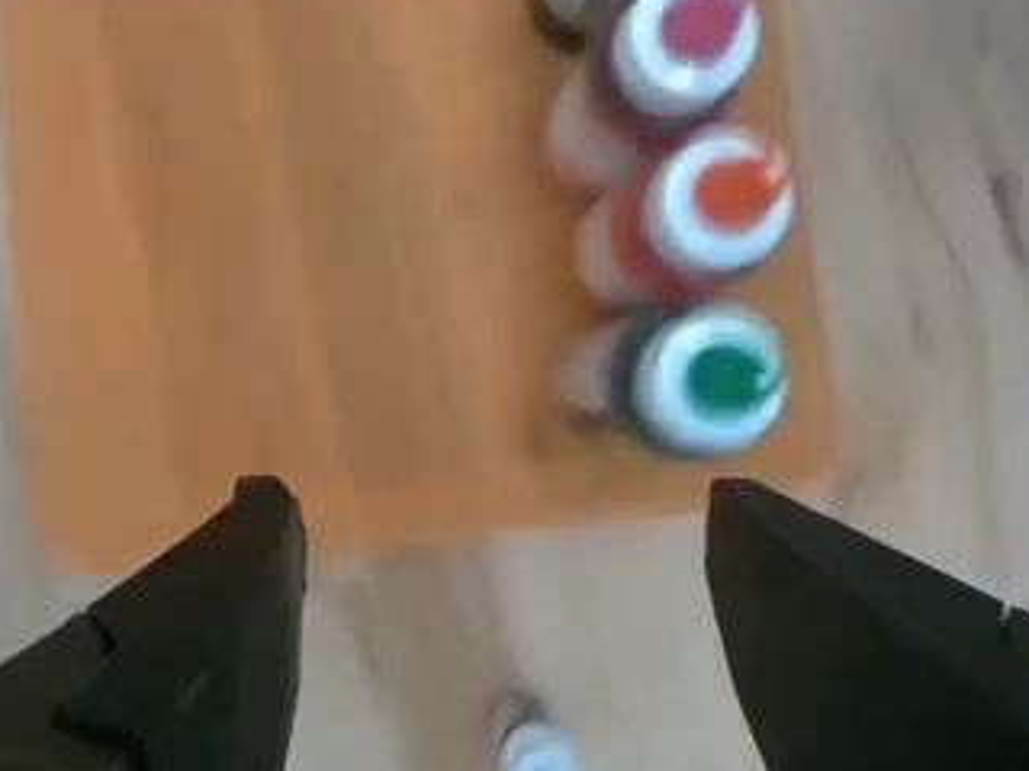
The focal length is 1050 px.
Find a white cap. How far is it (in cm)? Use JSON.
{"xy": [686, 36], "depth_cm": 20.4}
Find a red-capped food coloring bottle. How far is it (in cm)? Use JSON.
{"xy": [696, 220], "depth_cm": 20.7}
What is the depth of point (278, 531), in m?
0.09
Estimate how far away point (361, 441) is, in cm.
29.6
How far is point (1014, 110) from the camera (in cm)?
30.9
